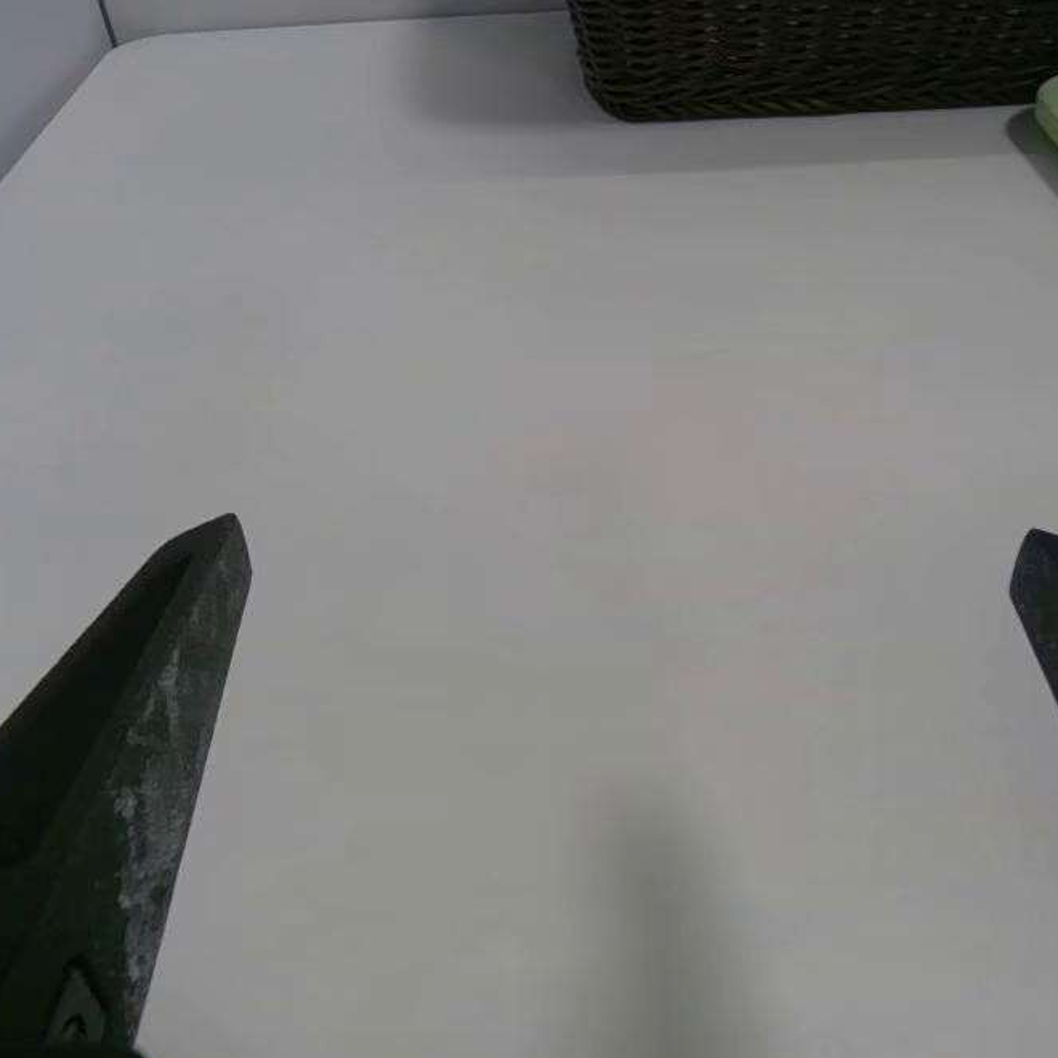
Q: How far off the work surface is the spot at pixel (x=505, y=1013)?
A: 0.0 centimetres
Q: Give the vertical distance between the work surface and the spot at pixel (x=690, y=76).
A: 2.0 centimetres
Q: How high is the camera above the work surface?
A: 17.5 centimetres
